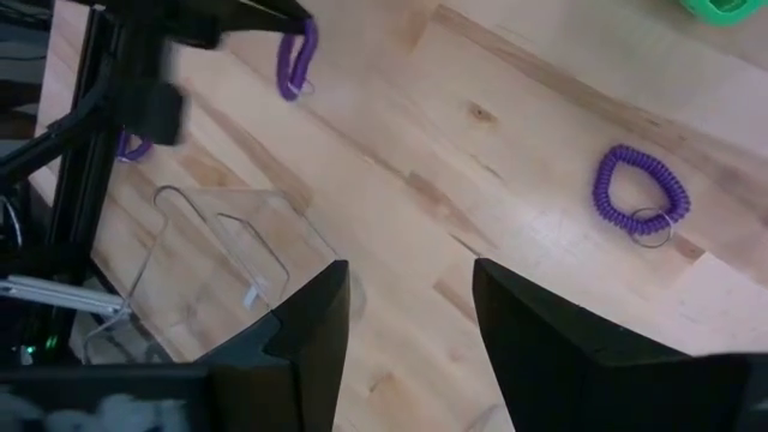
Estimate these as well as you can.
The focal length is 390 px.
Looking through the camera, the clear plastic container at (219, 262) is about 0.421m away.
